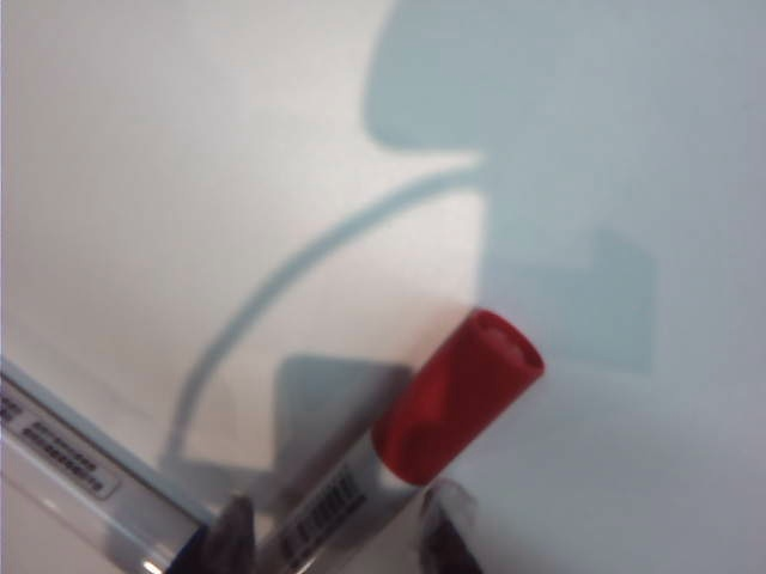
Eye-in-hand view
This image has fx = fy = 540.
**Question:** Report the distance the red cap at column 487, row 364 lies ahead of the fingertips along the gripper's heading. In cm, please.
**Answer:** 0.8 centimetres.

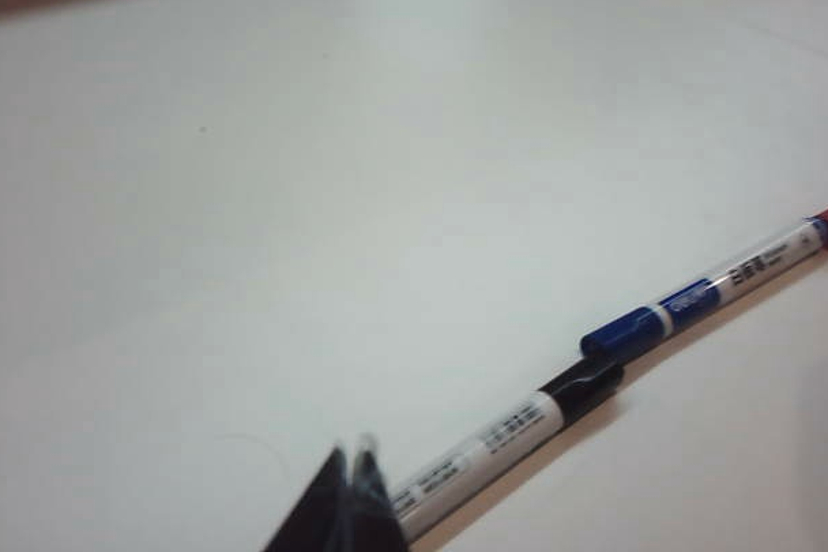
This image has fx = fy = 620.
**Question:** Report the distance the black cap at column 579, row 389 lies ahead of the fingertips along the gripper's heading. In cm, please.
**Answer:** 10.0 centimetres.

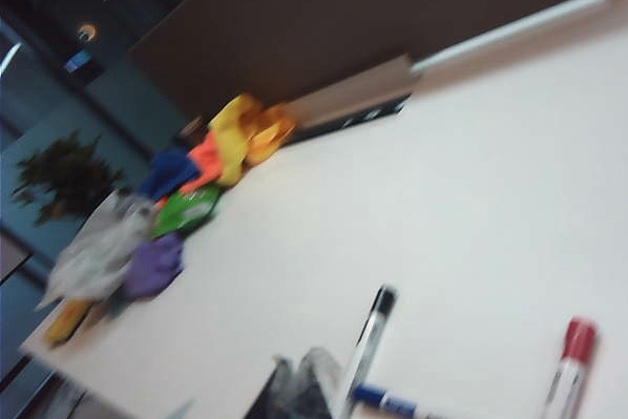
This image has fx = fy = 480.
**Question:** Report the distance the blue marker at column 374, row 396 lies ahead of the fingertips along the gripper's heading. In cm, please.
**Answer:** 16.6 centimetres.

